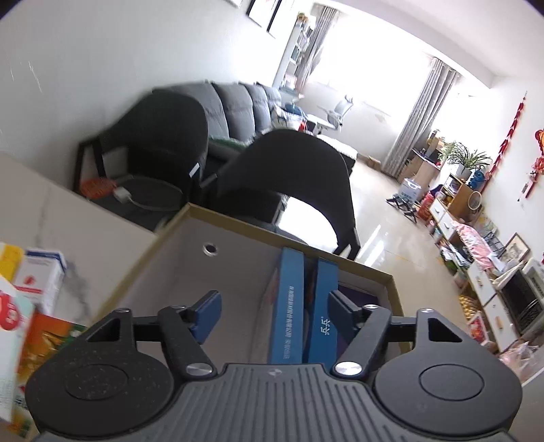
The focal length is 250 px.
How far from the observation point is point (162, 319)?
3.31 inches

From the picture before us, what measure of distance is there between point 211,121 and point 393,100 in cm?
371.0

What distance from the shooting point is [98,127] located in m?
0.792

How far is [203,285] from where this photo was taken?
1.015 ft

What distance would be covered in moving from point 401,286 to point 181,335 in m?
2.009

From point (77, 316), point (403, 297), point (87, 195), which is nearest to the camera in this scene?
point (77, 316)

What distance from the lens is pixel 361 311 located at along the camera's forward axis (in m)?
0.097

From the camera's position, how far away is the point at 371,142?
13.568 feet

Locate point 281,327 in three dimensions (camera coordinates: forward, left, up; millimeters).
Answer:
(187, -5, -70)

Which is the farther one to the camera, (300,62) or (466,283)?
(300,62)

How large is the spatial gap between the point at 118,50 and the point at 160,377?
113.6cm

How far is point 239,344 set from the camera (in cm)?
26.7

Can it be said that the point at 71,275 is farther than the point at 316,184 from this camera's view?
No

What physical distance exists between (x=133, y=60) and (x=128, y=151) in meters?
0.434

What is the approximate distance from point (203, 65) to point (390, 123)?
12.034ft

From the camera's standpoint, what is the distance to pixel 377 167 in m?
4.214

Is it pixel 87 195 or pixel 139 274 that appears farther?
pixel 87 195

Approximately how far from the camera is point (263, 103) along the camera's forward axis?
7.599ft

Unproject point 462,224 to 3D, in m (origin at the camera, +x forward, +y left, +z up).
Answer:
(2.200, -2.021, 0.127)

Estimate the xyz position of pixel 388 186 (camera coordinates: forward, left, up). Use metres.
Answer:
(3.723, -1.821, 0.798)

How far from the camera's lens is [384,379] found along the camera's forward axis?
0.050 metres

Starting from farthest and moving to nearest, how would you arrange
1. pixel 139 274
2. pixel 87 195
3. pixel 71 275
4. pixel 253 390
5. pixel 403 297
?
1. pixel 403 297
2. pixel 87 195
3. pixel 71 275
4. pixel 139 274
5. pixel 253 390

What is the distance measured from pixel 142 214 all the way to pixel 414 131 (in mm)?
4462
